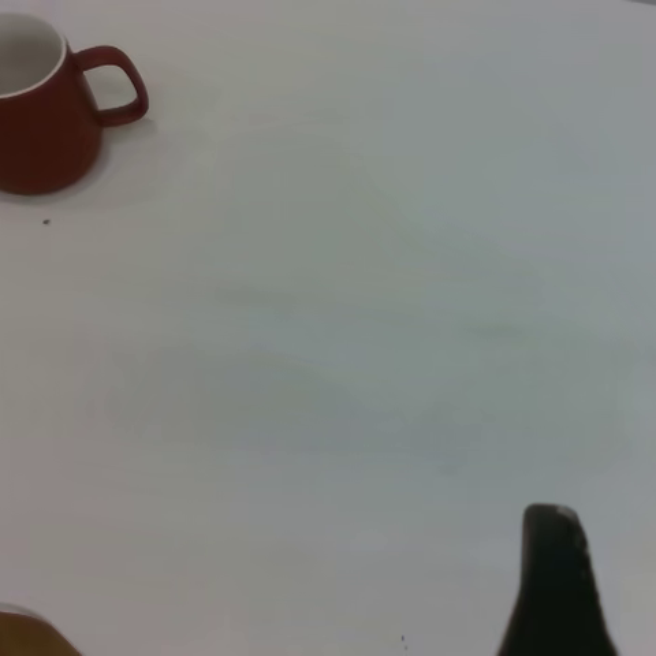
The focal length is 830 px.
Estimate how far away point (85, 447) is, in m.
0.467
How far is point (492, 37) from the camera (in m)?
0.664
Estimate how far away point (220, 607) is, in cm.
43.2
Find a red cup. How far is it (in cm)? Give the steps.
Pixel: (34, 122)
Edge pixels: (67, 41), (67, 186)
Span in the image = 186 - 41 = 145 px
Physical span ~ 9.1 cm
Distance from the camera = focal length * physical span / span in the image = 830 * 9.1 / 145 = 52.1 cm
